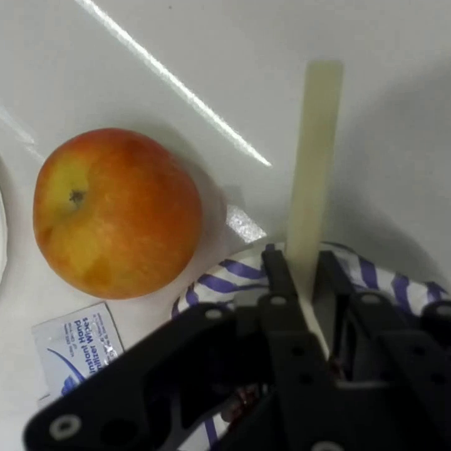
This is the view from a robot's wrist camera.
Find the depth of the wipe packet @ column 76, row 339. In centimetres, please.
25.5 centimetres
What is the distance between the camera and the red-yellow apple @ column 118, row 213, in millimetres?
177 millimetres
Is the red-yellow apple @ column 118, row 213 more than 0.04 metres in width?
Yes
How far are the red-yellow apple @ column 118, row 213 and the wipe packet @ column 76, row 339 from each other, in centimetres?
11.0 centimetres
